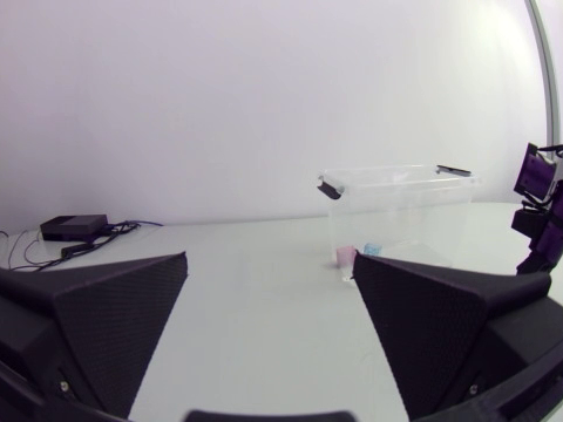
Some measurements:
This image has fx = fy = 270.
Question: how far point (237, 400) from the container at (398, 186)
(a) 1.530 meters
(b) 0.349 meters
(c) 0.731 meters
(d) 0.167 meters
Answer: b

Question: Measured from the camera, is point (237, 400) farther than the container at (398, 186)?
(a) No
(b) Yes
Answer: a

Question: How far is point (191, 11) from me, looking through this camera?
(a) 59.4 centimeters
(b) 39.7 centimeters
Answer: a

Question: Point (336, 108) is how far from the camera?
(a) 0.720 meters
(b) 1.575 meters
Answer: a

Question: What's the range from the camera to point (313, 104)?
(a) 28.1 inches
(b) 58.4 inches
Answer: a

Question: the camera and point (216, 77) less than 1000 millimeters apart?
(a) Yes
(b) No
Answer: a

